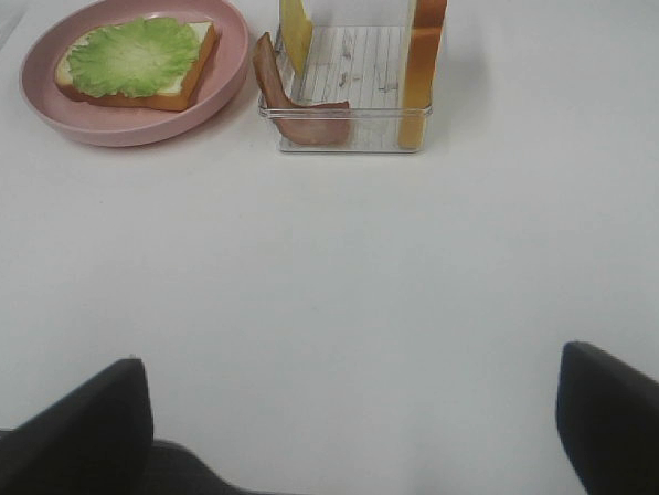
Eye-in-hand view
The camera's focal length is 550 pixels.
the plate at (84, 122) target offset from the jaw tips: left 0.216 meters, up 0.000 meters, forward 0.388 meters
